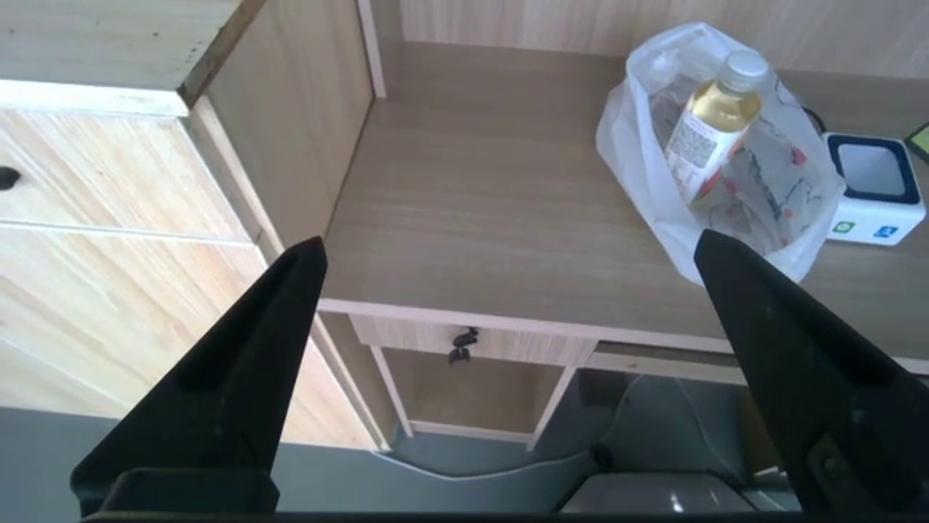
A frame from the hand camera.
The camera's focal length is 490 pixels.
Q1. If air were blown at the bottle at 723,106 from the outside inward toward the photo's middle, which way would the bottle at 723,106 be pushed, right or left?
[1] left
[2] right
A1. [1] left

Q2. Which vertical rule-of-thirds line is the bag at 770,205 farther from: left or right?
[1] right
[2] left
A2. [2] left

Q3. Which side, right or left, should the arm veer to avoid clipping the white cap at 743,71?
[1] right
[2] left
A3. [2] left

